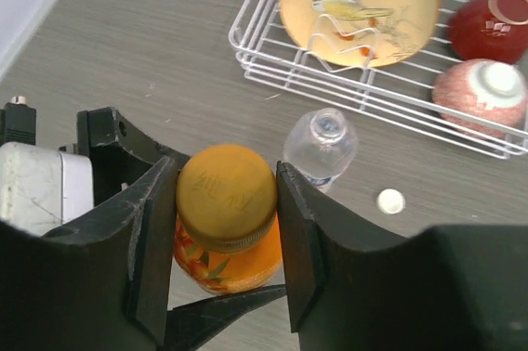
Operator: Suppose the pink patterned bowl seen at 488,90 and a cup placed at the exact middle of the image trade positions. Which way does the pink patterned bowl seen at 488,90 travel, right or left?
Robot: left
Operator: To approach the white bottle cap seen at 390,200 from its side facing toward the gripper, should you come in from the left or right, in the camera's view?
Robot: left
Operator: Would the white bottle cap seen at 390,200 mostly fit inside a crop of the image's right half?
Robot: yes
